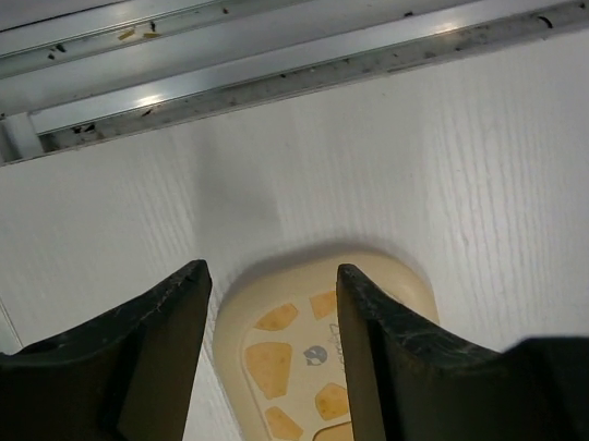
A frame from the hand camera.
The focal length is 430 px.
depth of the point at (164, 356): 96 millimetres
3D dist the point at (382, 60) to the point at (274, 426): 178 millimetres
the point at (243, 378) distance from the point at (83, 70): 169 millimetres
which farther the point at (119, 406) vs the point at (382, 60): The point at (382, 60)
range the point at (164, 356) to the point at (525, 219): 166 millimetres
